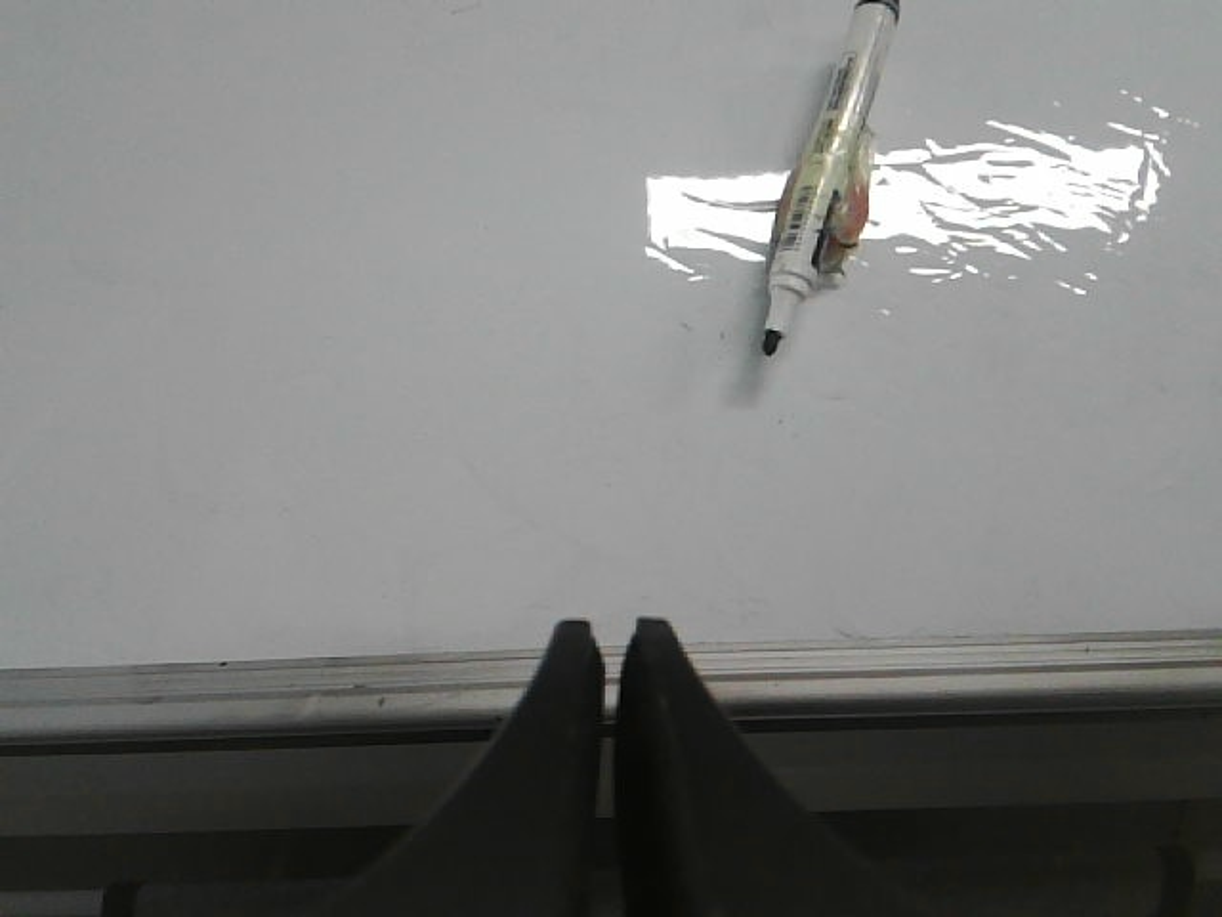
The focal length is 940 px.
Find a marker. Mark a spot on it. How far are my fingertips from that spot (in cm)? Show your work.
Where the fingertips would meet: pixel (609, 687), depth ≈ 11.6 cm
Marker: pixel (825, 201), depth ≈ 30.3 cm
Forward = object depth - fingertip depth = 30.3 - 11.6 = 18.7 cm
Right of the fingertips ≈ 6.9 cm
Down from the fingertips ≈ -10.3 cm
Total distance = √(forward² + right² + down²) = √(18.7² + 6.9² + (-10.3)²) = 22.4 cm
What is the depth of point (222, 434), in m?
0.30
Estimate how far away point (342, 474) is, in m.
0.30
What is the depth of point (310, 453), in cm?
30.4
